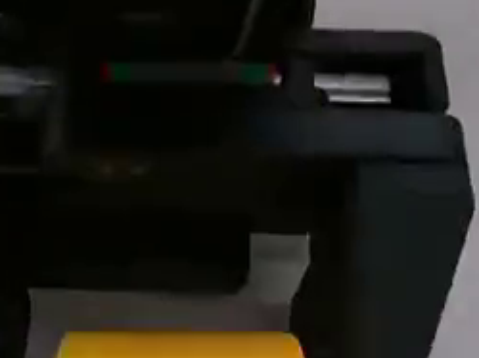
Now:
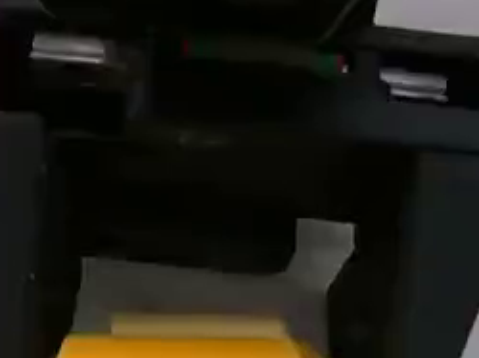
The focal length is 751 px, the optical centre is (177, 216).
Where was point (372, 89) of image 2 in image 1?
[307, 98]
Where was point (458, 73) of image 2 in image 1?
[401, 72]
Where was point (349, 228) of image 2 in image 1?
[304, 240]
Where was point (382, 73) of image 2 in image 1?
[317, 80]
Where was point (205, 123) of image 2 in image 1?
[124, 149]
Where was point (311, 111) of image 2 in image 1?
[236, 128]
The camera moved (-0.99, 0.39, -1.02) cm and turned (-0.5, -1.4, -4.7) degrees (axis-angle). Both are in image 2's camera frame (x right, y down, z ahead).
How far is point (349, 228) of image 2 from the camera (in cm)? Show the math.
Match in image 1: (304, 240)
Lens distortion: small
With the camera's turn undone = (304, 240) rotated by (0.5, 1.4, 4.7) degrees = (321, 245)
Shift in x = 321 - 349 = -28 px
Pixels from centre = 321 - 177 = 144 px
Depth = (focal length * move right - pixels from centre * move ahead) / shift = (751 * (-0.99) - 144 * (-1.02)) / (-28) = (-743.49 - (-146.88)) / (-28) = -596.61 / (-28) = 21.3 cm
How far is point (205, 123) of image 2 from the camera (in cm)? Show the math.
Match in image 1: (124, 149)
Lens distortion: small
With the camera's turn undone = (124, 149) rotated by (0.5, 1.4, 4.7) degrees = (148, 139)
Shift in x = 148 - 205 = -57 px
Pixels from centre = 148 - 177 = -29 px
Depth = (focal length * move right - pixels from centre * move ahead) / shift = (751 * (-0.99) - (-29) * (-1.02)) / (-57) = (-743.49 - 29.58) / (-57) = -773.07 / (-57) = 13.6 cm
